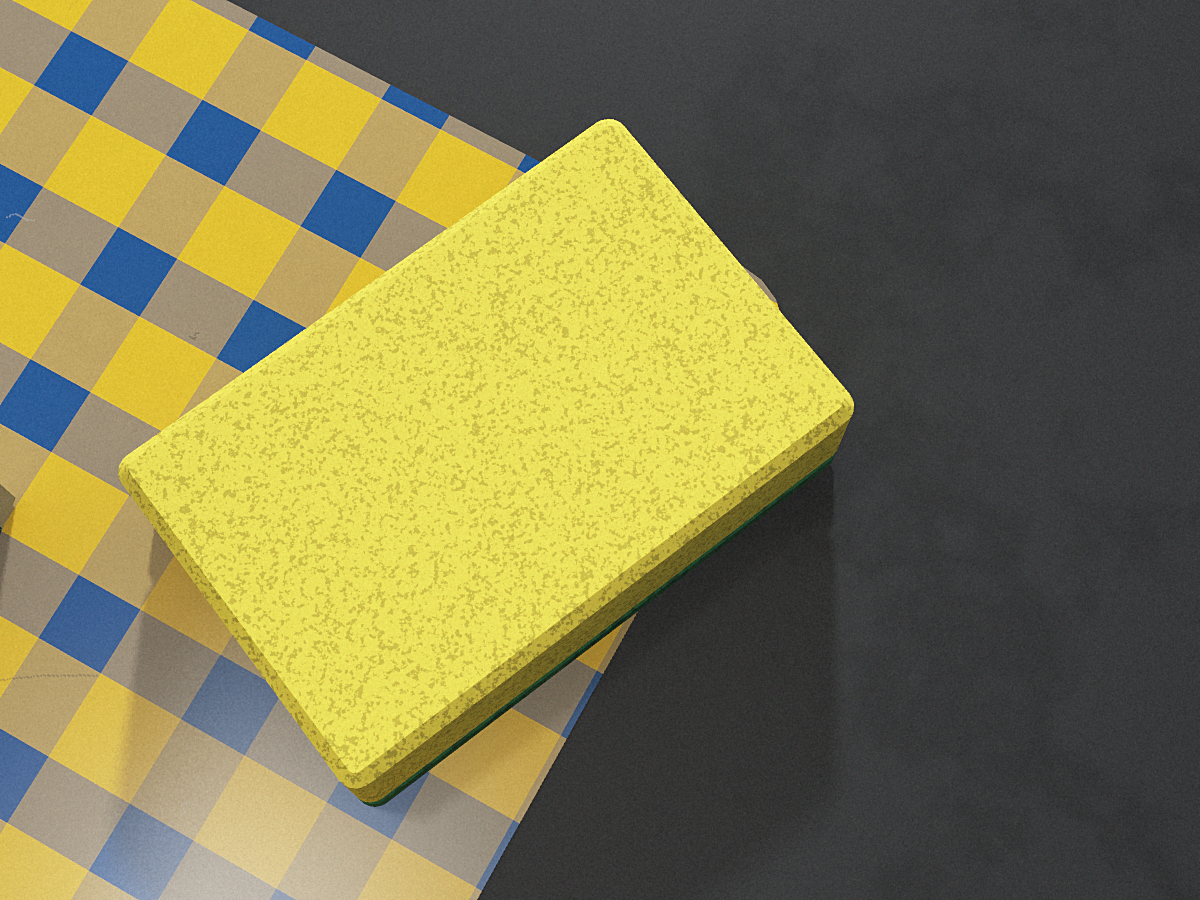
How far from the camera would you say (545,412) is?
1.024 ft

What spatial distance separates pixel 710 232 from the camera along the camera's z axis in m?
0.322

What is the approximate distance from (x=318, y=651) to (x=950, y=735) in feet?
0.340

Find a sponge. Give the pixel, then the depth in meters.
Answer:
(489,459), 0.310 meters

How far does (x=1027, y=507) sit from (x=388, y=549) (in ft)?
0.356

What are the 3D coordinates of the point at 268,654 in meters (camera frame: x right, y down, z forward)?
(-0.049, 0.030, 0.302)

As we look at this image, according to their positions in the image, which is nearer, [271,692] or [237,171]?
[271,692]

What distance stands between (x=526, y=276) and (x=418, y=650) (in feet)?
0.200

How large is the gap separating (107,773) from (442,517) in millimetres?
72

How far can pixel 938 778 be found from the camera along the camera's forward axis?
12.90 inches

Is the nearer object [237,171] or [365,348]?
[365,348]

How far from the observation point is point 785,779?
0.328 metres

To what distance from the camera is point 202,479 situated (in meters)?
0.309

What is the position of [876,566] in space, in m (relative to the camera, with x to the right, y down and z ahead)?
(0.046, 0.019, 0.337)

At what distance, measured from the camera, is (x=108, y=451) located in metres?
0.341

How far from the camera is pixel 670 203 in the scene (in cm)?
32.1

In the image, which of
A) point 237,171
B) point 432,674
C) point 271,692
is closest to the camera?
point 432,674

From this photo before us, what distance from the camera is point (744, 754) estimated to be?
32.9 cm
